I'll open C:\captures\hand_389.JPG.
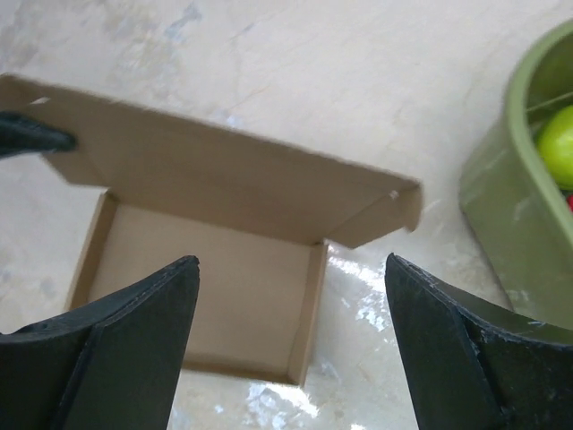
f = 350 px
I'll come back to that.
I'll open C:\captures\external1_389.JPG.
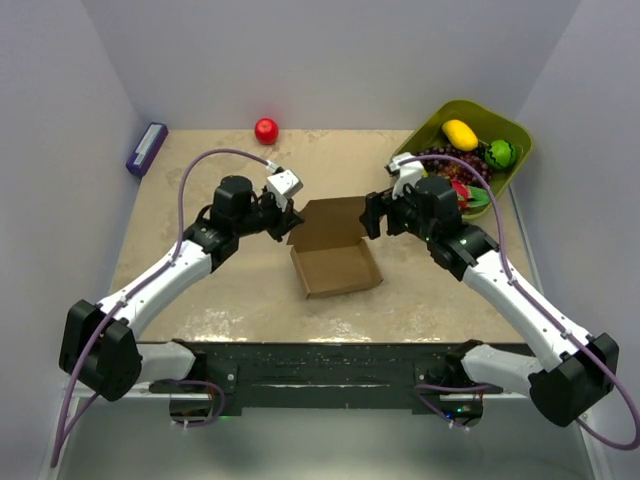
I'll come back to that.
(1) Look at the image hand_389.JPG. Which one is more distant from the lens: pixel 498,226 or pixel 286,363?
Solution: Pixel 286,363 is deeper.
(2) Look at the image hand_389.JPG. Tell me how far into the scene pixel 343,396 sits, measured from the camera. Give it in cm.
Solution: Its depth is about 34.0 cm.
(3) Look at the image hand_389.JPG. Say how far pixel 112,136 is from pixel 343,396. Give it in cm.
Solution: Roughly 30.1 cm.
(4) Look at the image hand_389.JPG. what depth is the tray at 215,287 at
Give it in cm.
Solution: 34.0 cm, roughly.
